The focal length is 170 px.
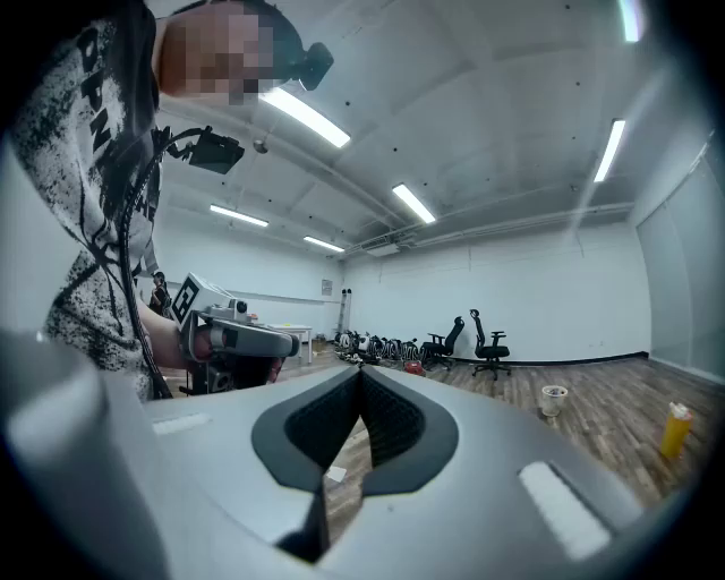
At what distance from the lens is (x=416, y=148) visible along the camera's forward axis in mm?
2359

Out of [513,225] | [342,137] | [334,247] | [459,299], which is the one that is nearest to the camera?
[342,137]

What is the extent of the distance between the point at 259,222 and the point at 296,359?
302.1 centimetres

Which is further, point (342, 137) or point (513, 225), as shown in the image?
point (513, 225)

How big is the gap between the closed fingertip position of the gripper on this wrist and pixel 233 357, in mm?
191

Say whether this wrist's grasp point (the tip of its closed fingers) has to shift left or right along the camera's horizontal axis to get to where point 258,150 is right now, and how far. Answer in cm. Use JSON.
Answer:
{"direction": "left", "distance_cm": 119.7}

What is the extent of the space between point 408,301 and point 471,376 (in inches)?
94.88

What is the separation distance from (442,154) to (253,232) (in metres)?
4.721

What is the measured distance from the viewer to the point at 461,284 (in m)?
3.610

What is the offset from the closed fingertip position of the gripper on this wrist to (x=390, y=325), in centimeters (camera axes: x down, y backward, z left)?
(114.9, -462.5, -78.4)

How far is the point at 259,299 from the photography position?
4.178 meters

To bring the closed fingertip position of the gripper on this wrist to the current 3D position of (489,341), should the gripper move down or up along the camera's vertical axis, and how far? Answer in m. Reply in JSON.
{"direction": "down", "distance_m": 1.162}

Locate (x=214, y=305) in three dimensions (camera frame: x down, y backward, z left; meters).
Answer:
(0.032, -0.199, 0.211)

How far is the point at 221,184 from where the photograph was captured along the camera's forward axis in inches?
101.21

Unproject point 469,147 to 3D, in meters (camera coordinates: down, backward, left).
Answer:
(-2.311, -2.183, -1.820)

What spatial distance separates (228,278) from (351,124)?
4.153 m

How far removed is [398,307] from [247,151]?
4.738 metres

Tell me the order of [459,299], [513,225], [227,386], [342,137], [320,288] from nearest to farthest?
[227,386] → [342,137] → [513,225] → [459,299] → [320,288]

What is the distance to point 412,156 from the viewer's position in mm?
2520

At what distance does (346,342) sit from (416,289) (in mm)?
2592

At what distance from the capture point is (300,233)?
4.578 meters

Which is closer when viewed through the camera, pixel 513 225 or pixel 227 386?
pixel 227 386

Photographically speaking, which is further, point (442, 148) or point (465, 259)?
point (465, 259)

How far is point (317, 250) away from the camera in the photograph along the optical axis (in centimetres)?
552.0

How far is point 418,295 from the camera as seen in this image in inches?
169.83

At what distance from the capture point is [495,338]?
2378 millimetres

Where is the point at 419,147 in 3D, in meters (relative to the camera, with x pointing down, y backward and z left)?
(-2.243, -2.328, -0.942)
